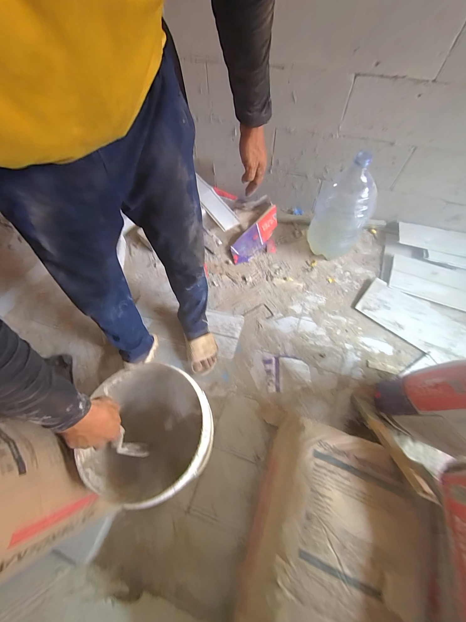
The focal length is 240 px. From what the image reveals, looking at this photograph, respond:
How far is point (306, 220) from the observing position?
1.400 metres

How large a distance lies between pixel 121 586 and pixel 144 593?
0.072m

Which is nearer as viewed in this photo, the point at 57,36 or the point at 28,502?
the point at 57,36

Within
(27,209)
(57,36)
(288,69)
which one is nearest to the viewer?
(57,36)

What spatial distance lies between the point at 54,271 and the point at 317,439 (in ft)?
2.683

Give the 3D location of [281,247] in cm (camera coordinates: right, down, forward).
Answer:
(26.3, -34.5, 133.5)

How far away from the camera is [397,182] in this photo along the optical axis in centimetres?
120.2

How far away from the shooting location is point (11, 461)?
0.460m

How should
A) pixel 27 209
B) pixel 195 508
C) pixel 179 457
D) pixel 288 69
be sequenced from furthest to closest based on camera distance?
pixel 288 69 → pixel 195 508 → pixel 179 457 → pixel 27 209

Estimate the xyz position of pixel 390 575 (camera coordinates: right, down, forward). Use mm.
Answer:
(335, 560, 518)

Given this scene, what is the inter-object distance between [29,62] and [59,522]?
74.0 centimetres

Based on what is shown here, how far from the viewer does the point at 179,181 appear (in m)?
0.519

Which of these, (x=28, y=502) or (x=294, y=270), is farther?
(x=294, y=270)

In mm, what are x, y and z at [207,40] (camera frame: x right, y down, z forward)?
(-101, -1083, 980)

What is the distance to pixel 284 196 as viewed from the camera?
54.81 inches

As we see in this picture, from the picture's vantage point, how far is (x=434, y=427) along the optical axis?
0.704 meters

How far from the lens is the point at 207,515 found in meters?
0.792

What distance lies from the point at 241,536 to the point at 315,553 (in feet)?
0.989

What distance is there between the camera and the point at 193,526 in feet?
2.568

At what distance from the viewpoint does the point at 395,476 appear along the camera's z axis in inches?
25.23

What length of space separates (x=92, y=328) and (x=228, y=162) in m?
1.121

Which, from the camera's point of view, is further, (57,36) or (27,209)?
(27,209)

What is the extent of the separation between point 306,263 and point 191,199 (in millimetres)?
856
